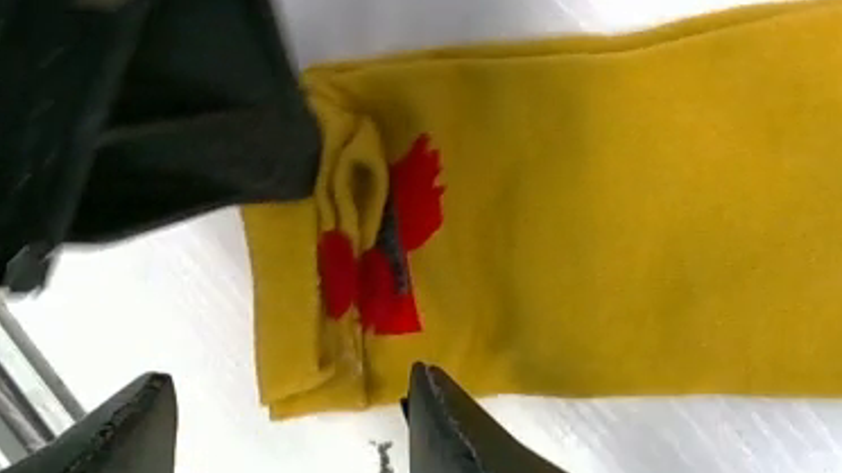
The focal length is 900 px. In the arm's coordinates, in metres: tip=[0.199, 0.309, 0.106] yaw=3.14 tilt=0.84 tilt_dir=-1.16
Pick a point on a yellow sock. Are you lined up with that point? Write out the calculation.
Yellow sock: pixel (757, 200)
Spot straight below the gripper: (423, 319)
Offset right in the image ~ 0.070 m
Offset up in the image ~ 0.028 m
Image right, in the arm's axes = (cos(yaw), sin(yaw)) = (cos(3.14), sin(3.14)) = (-1.000, 0.002)
Image up, in the arm's axes = (-sin(yaw), cos(yaw)) = (-0.002, -1.000)
Move = offset right * image right + offset up * image up = 0.070 * (-1.000, 0.002) + 0.028 * (-0.002, -1.000) = (-0.070, -0.028) m
Goal = tip + move = (0.199, 0.309) + (-0.070, -0.028) = (0.129, 0.281) m
Distance to move = sqrt((-0.070)**2 + (-0.028)**2) = 0.075 m
Lined up (within 0.02 m)? 0.075 >= 0.02, so no
